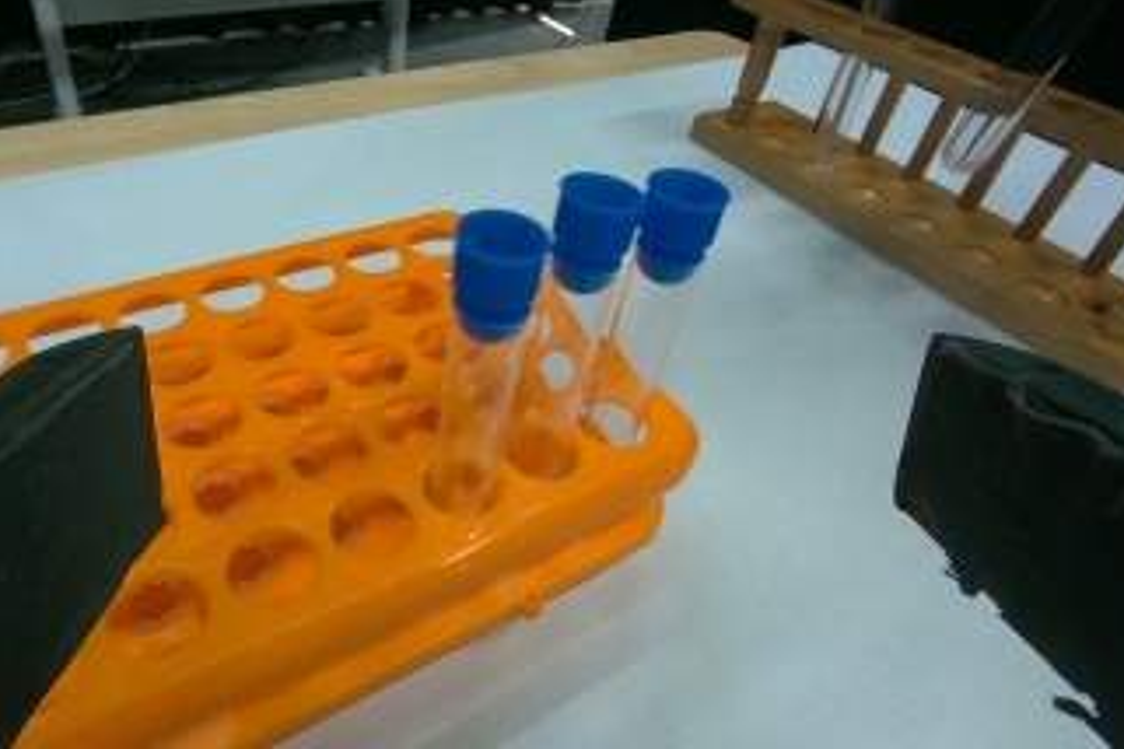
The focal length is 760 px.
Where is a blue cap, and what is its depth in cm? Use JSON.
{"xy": [498, 236], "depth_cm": 13.1}
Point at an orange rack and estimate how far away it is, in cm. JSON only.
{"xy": [309, 582], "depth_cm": 15.4}
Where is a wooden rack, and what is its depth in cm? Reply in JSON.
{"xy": [1101, 320], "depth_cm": 30.3}
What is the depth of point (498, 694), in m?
0.185
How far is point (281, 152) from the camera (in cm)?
38.7
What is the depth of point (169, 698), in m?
0.133
